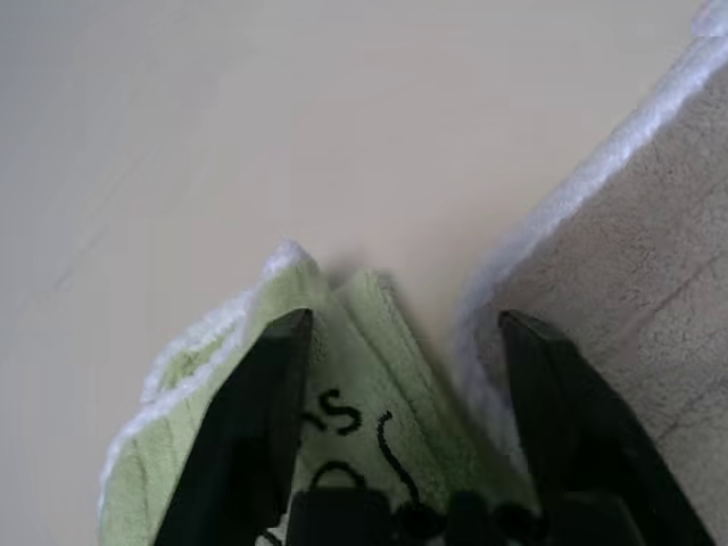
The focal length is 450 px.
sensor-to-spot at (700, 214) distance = 14.0 cm
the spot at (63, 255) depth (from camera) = 32.9 cm
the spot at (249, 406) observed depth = 8.3 cm
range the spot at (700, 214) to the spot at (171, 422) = 18.8 cm
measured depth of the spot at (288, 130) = 24.8 cm
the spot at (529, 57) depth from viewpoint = 18.8 cm
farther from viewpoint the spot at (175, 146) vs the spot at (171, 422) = the spot at (175, 146)
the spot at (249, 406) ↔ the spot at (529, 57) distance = 18.3 cm
